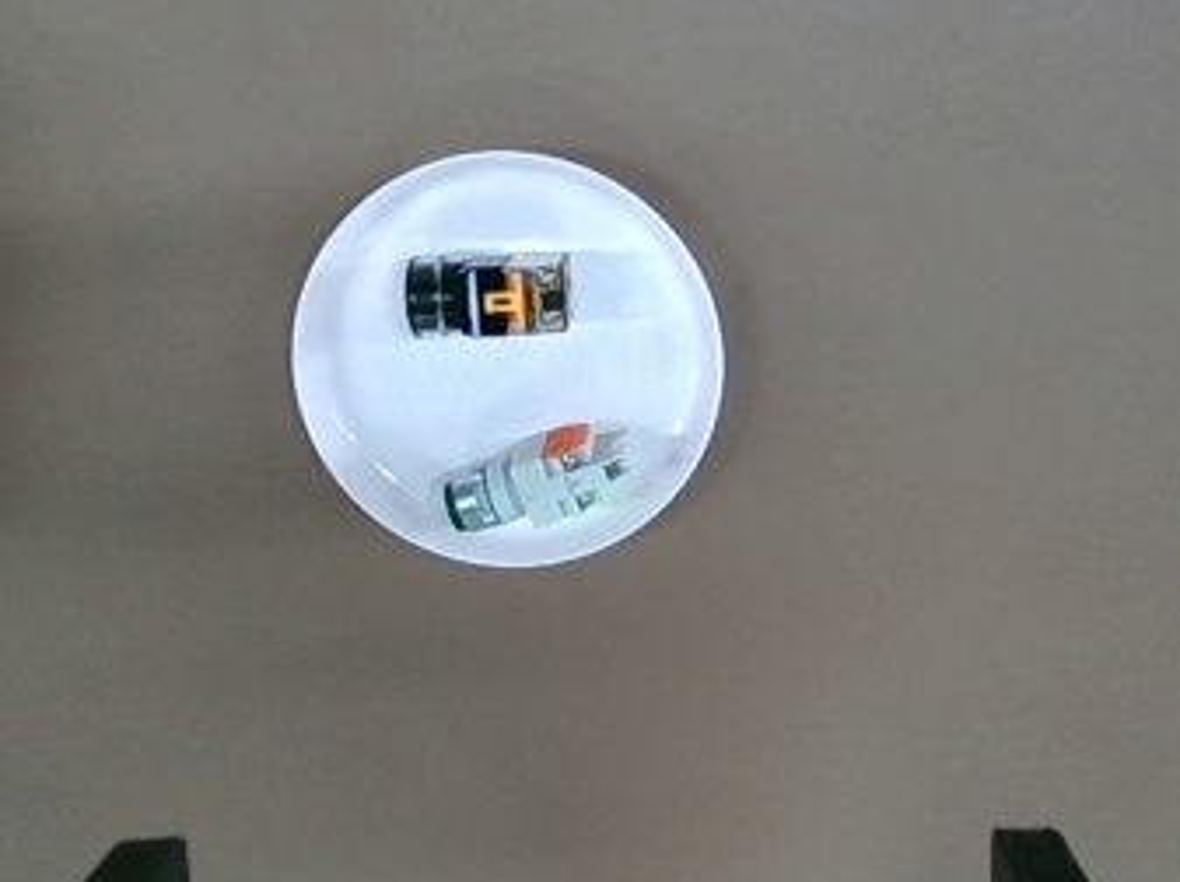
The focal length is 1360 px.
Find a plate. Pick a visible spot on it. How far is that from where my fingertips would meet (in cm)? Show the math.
Where the fingertips would meet: pixel (591, 859), depth ≈ 16.4 cm
Plate: pixel (404, 411), depth ≈ 60.2 cm
Ahead = object depth − fingertip depth = 60.2 − 16.4 = 43.8 cm
Right of the fingertips ≈ -11.2 cm
Down from the fingertips ≈ -4.0 cm
Total distance = √(ahead² + right² + down²) = √(43.8² + (-11.2)² + (-4.0)²) = 45.4 cm
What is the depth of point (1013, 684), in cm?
64.0
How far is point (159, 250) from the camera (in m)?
0.588
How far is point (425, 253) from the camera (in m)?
0.583
